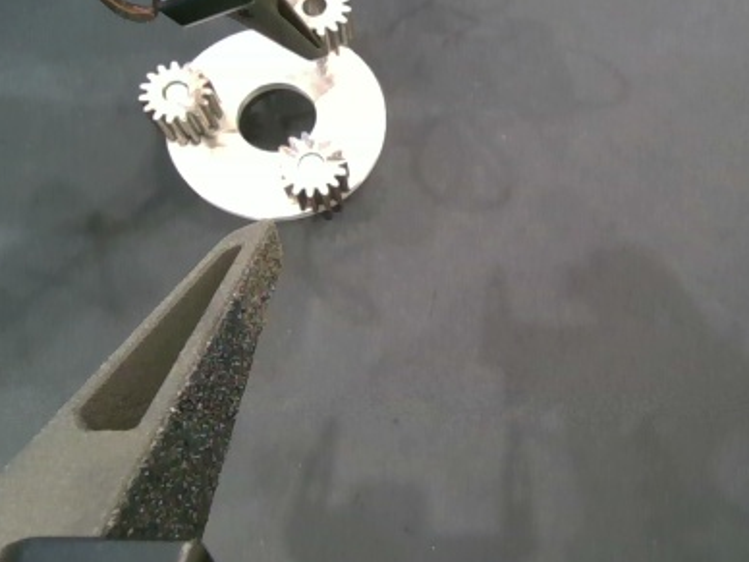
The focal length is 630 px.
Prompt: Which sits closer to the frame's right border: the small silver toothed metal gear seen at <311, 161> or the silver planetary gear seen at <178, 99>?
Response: the small silver toothed metal gear

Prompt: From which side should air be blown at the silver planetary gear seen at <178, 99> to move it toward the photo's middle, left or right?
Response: left

